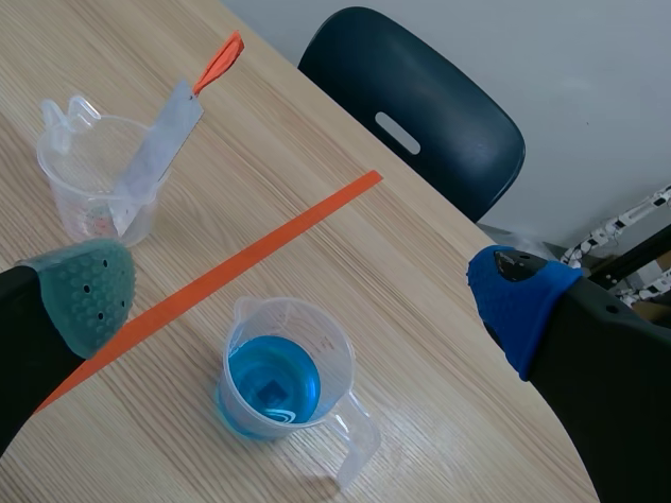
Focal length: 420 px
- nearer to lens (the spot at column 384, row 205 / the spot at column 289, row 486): the spot at column 289, row 486
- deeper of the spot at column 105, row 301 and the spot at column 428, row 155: the spot at column 428, row 155
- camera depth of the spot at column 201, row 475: 30.5 cm
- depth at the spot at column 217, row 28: 63.9 cm
